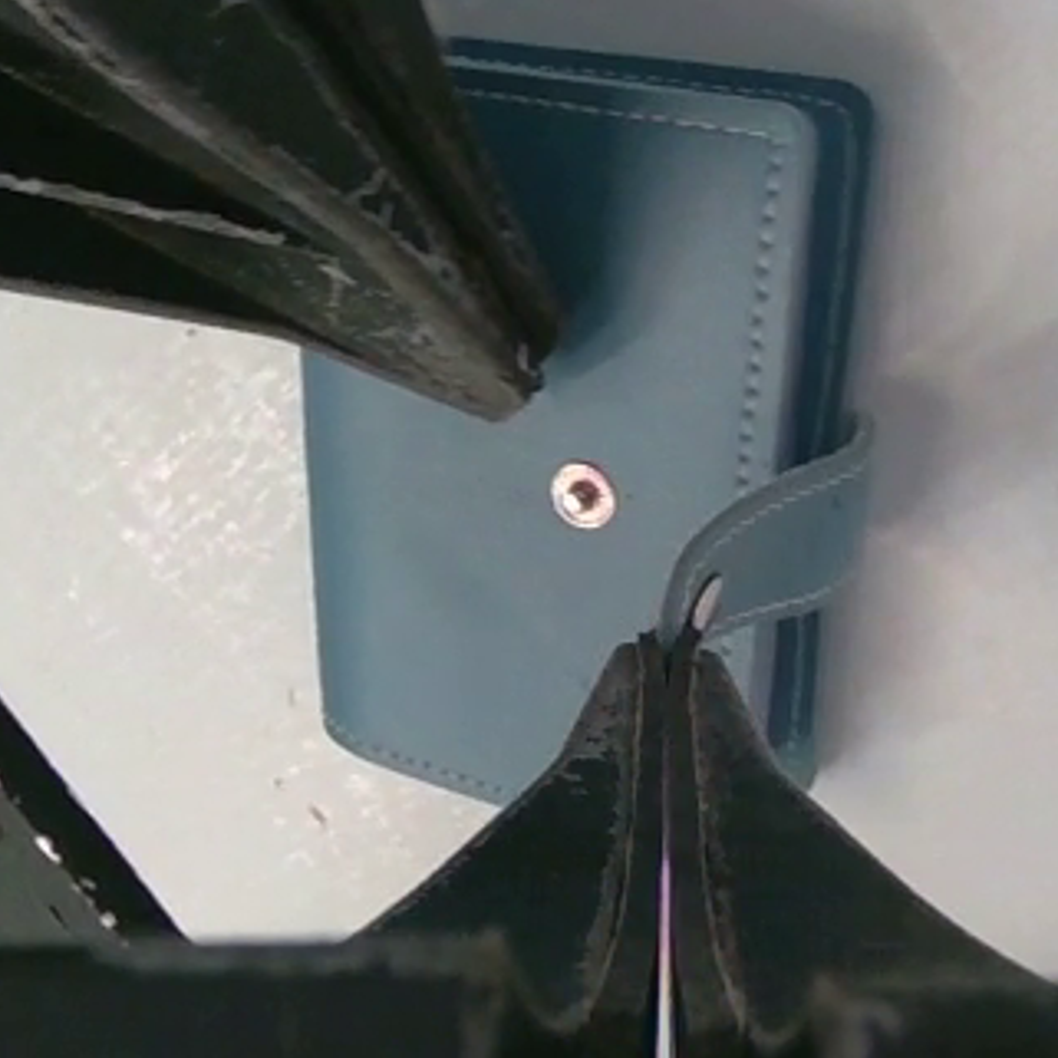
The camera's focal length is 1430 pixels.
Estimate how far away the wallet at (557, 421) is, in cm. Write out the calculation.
Physical size ≈ 7.5 cm
Edges: (308, 421), (855, 421)
Apparent size = 855 − 308 = 547 px
Distance from the camera = focal length × physical size ÷ apparent size = 1430 × 7.5 ÷ 547 = 19.6 cm
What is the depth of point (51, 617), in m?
0.27
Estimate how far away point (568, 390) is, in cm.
17.9
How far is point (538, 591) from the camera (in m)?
0.19
